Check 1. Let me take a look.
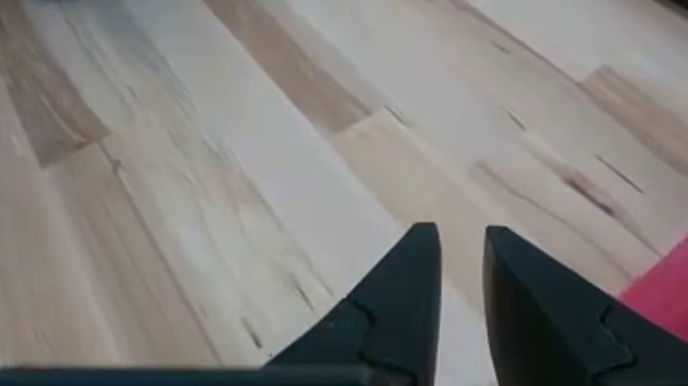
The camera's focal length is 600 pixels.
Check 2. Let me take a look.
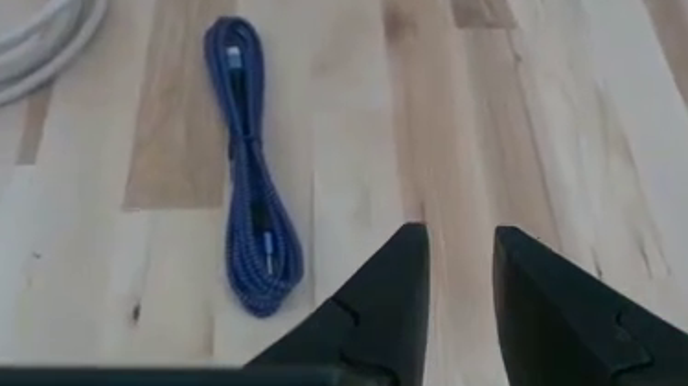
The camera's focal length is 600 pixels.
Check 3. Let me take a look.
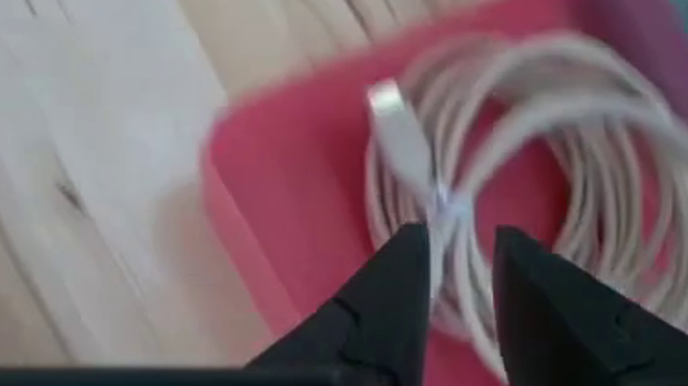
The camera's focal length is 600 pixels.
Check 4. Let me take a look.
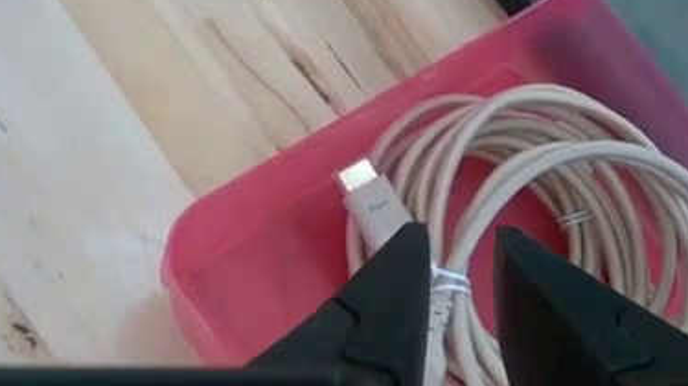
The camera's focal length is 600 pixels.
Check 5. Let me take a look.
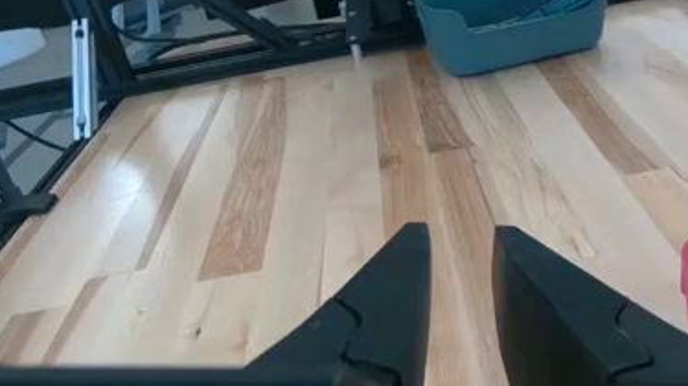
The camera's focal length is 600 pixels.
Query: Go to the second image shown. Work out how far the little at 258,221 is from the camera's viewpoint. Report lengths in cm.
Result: Depth: 27.9 centimetres.
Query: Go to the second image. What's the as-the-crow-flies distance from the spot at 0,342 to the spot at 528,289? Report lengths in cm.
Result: About 25.0 centimetres apart.
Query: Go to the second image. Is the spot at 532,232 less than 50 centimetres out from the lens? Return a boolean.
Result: True
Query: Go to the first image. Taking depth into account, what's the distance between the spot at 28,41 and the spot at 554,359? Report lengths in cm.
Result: It comes to 42.5 centimetres.
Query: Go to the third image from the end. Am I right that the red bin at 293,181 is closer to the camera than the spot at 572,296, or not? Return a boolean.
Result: False
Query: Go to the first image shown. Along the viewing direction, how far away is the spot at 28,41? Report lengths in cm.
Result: I'd say 40.6 centimetres.
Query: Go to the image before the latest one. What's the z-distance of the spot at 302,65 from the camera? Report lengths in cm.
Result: It's 29.0 centimetres away.
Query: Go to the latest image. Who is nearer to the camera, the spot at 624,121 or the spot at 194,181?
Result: It looks like the spot at 624,121 is nearer.
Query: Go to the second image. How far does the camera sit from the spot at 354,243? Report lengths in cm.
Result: The camera is 28.5 centimetres from the spot at 354,243.
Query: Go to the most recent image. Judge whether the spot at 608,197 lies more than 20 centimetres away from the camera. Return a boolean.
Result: True
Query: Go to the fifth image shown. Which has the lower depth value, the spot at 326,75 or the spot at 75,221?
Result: It looks like the spot at 75,221 is nearer.
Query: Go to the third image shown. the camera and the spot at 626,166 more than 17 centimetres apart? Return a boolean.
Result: True
